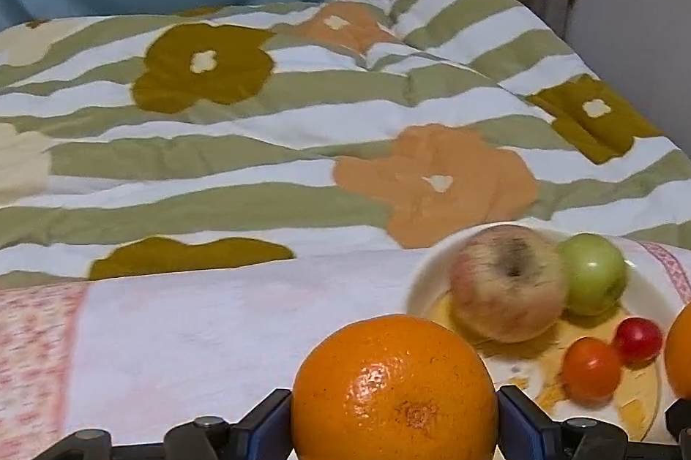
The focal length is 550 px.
Query: Sweeping your eyes across the image from right to left, which do you reach first, the blotchy red-yellow apple seen at (x=507, y=280) or the red cherry tomato seen at (x=637, y=339)?
Result: The red cherry tomato.
Query: To have a horizontal scan of the image reach the blotchy red-yellow apple seen at (x=507, y=280) only after the red cherry tomato seen at (x=637, y=339), should it begin at the right or left edge?
Result: Right.
Query: If you stood in front of the camera, facing it, which way, right or left, would you turn your head to look straight at the pale green small apple seen at (x=592, y=273)?
Result: Left.
Query: For someone being photographed and looking back at this camera, is the pale green small apple seen at (x=592, y=273) on their left or right?
Result: Left.
